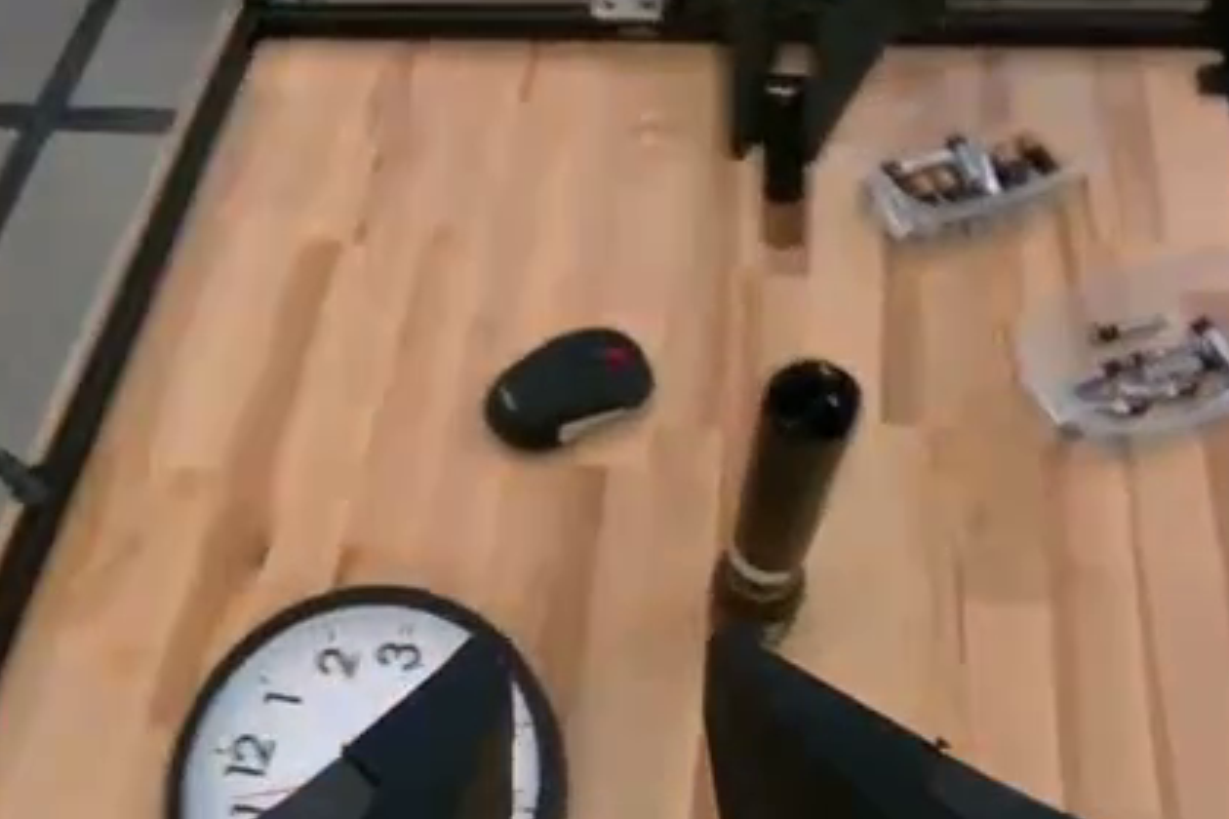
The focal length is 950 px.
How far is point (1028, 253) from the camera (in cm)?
63.9
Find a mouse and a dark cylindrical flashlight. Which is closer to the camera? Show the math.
Mouse: at (577, 384), depth ≈ 58.2 cm
Dark cylindrical flashlight: at (812, 393), depth ≈ 35.9 cm
Depths: 35.9 < 58.2
Closer to the camera: dark cylindrical flashlight
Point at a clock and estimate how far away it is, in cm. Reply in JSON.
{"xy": [311, 677], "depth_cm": 52.4}
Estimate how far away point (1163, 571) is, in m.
0.527
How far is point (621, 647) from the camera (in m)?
0.536
